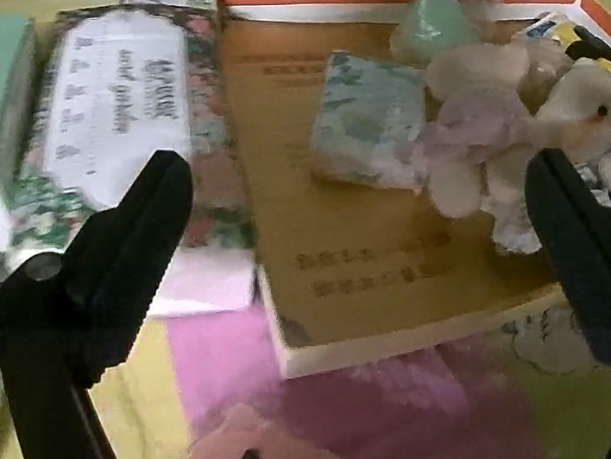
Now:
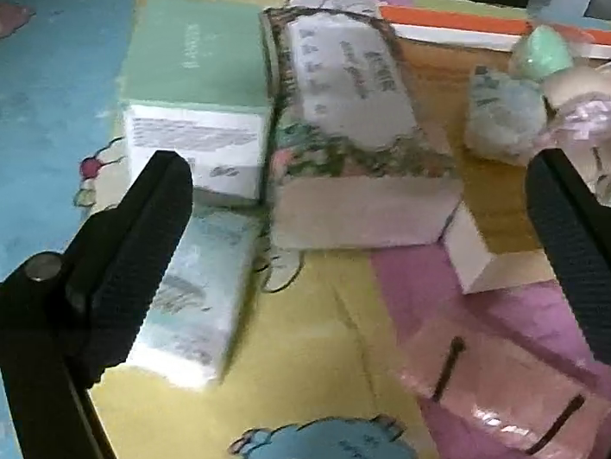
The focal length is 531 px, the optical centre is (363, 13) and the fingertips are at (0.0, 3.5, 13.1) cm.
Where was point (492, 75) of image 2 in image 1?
[353, 65]
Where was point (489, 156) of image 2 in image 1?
[342, 178]
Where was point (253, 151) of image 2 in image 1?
out of view
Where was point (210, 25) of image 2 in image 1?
out of view
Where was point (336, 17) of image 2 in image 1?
[131, 15]
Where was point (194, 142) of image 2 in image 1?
out of view
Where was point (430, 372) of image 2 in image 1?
out of view
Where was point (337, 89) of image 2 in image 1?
[92, 121]
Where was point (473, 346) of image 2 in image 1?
out of view
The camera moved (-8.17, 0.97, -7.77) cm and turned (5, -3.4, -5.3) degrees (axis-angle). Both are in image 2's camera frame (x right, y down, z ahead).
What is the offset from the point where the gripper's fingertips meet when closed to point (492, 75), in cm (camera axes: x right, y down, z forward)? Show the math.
In image 1: (353, 65)
Lens distortion: small
Without the rotation = (353, 65) rotated by (-5, 3.4, 5.3) degrees = (378, 113)
Shift in x = 378 − 492 = -114 px
Pixels from centre = 378 − 363 = 15 px
Depth = (focal length × move right − pixels from centre × move ahead) ÷ shift = (531 × (-8.17) − 15 × (-7.77)) ÷ (-114) = (-4338.27 − (-116.55)) ÷ (-114) = -4221.72 ÷ (-114) = 37.0 cm
Right of the camera ≈ 9.2 cm
Down from the camera ≈ 4.4 cm
From the fingertips = (right, down, depth) − fingertips = (9.2, 4.4, 37.0) − (0.0, 3.5, 13.1) = (9.2, 0.9, 23.9) cm
Would closing now pinch that exact spot? no
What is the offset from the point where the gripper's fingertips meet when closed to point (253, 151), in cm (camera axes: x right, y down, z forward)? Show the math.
In image 1: out of view, so can't triangulate
Depth ≈ 22.8 cm
Right of the camera ≈ -4.9 cm
Down from the camera ≈ 6.1 cm
From the fingertips = (right, down, depth) − fingertips = (-4.9, 6.1, 22.8) − (0.0, 3.5, 13.1) = (-4.9, 2.6, 9.7) cm
Would closing now pinch that exact spot? no
